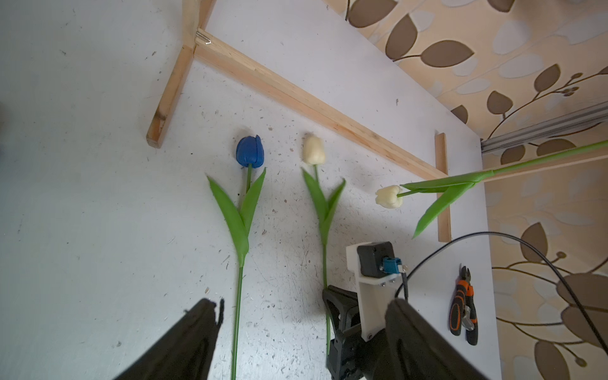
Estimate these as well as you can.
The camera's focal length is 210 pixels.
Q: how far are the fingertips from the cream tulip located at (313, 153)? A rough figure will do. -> 11 in
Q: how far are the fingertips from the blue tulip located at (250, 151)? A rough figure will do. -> 9 in
